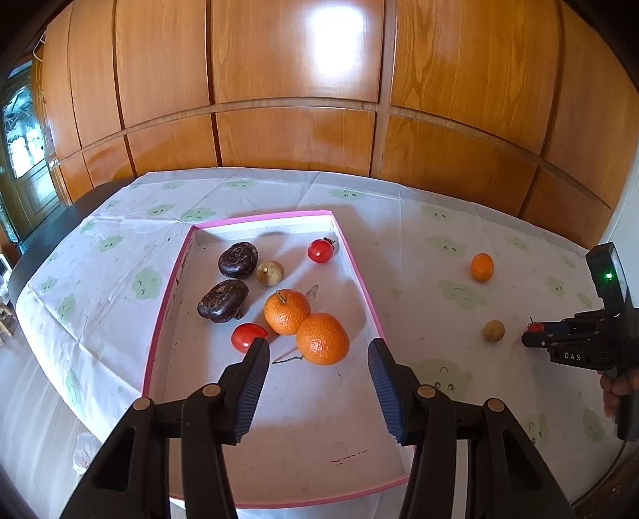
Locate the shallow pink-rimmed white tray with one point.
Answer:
[361, 275]

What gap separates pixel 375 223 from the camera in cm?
35.5

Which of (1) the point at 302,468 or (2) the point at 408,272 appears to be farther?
(2) the point at 408,272

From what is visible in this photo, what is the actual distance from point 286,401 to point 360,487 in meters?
0.09

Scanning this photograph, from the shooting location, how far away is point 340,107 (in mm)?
406

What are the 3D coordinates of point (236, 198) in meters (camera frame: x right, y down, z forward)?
(-0.142, -0.139, 0.397)

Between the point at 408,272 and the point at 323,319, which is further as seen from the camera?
the point at 408,272

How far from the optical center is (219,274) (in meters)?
0.26

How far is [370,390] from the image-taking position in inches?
7.03

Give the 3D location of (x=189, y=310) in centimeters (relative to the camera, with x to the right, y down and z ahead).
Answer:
(-13.2, 3.3, 22.6)

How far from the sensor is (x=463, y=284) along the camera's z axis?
0.902 ft

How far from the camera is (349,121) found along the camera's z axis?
42.0 centimetres

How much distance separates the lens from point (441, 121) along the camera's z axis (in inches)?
14.51

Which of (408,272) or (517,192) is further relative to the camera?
(517,192)

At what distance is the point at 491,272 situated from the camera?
267mm

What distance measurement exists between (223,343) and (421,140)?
0.49 m

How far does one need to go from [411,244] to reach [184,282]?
296 millimetres

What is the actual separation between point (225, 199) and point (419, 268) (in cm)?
33.6
